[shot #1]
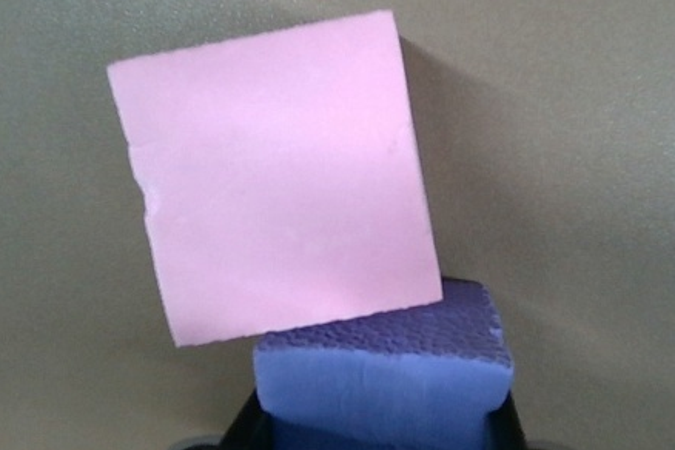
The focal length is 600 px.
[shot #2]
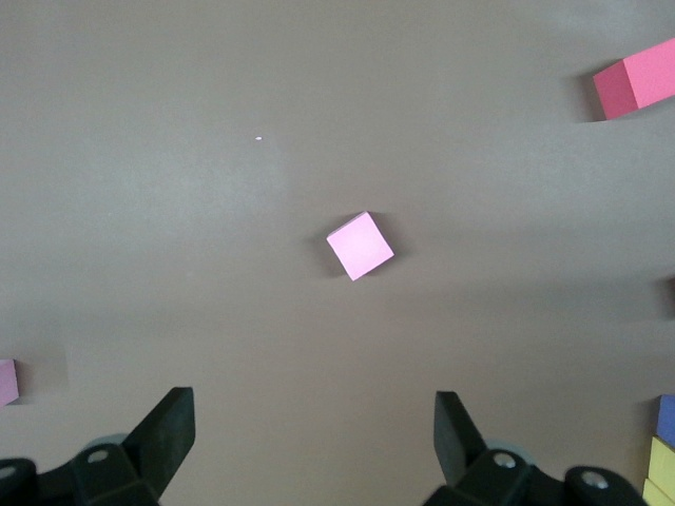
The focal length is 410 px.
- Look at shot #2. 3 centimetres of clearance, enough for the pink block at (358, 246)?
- Nope.
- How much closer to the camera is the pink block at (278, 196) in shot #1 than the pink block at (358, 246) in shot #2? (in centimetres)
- 37.2 centimetres.
